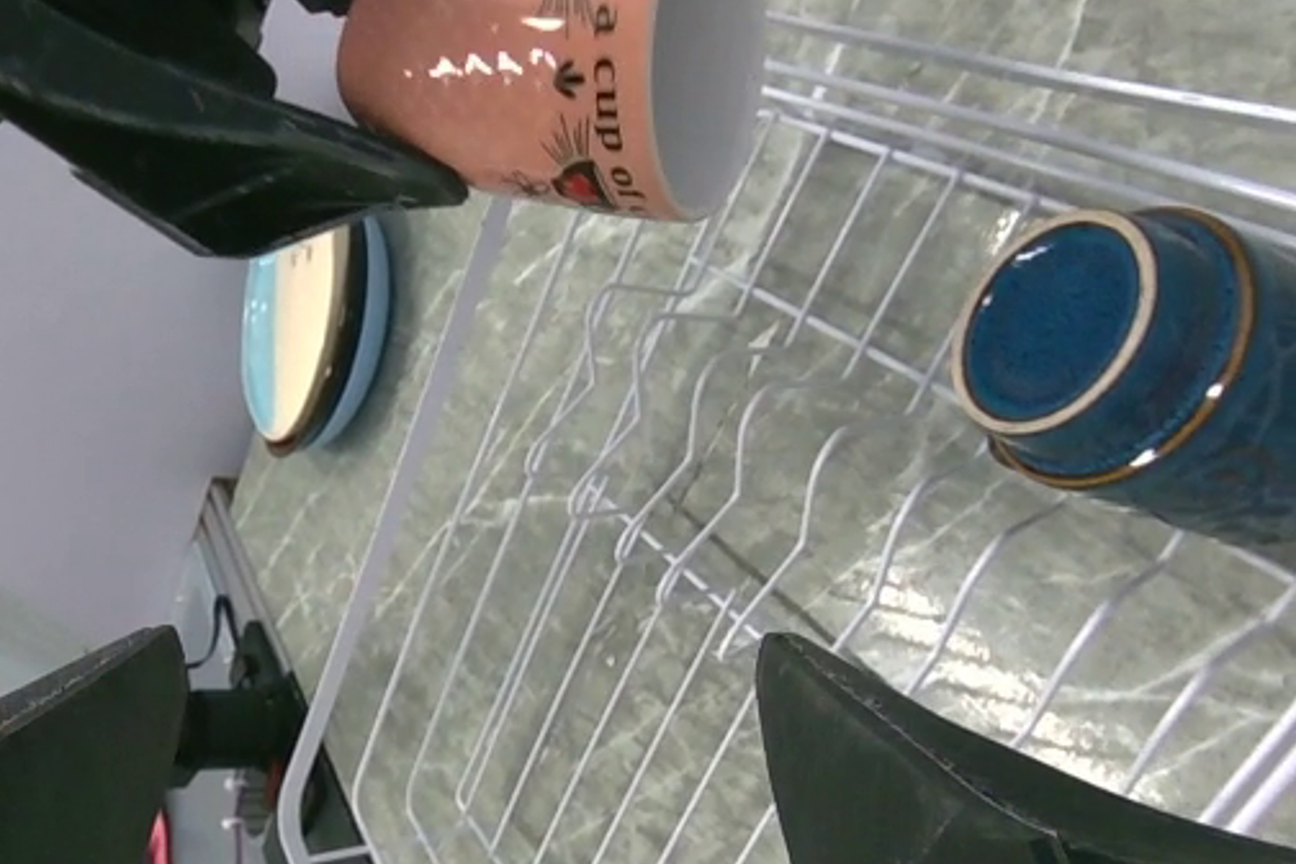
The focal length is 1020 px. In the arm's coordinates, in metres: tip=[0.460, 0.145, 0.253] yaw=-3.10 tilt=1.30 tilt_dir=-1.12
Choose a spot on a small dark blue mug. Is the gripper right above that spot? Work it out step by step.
Small dark blue mug: pixel (1130, 343)
Spot straight below the gripper: (1177, 695)
Gap right in the picture ≈ 0.043 m (measured in the arm's xy plane; from this camera angle, the point appears left of the landing spot)
Gap up in the picture ≈ 0.065 m
Picture right, in the arm's axes = (cos(yaw), sin(yaw)) = (cos(-3.10), sin(-3.10)) = (-0.999, -0.042)
Picture up, in the arm's axes = (-sin(yaw), cos(yaw)) = (0.042, -0.999)
Move = gap right × picture right + gap up × picture up = 0.043 × (-0.999, -0.042) + 0.065 × (0.042, -0.999) = (-0.040, -0.067) m
Goal = tip + move = (0.460, 0.145) + (-0.040, -0.067) = (0.420, 0.078) m
Distance to move = √((-0.040)² + (-0.067)²) = 0.078 m
Lined up (within 0.02 m)? 0.078 ≥ 0.02, so no
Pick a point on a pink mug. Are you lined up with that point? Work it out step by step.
Pink mug: pixel (564, 57)
Spot straight below the gripper: (1177, 695)
Gap right in the picture ≈ -0.013 m
Gap up in the picture ≈ 0.122 m
Picture right, in the arm's axes = (cos(yaw), sin(yaw)) = (cos(-3.10), sin(-3.10)) = (-0.999, -0.042)
Picture up, in the arm's axes = (-sin(yaw), cos(yaw)) = (0.042, -0.999)
Move = gap right × picture right + gap up × picture up = -0.013 × (-0.999, -0.042) + 0.122 × (0.042, -0.999) = (0.018, -0.121) m
Goal = tip + move = (0.460, 0.145) + (0.018, -0.121) = (0.478, 0.024) m
Distance to move = √(0.018² + (-0.121)²) = 0.122 m
Lined up (within 0.02 m)? 0.122 ≥ 0.02, so no
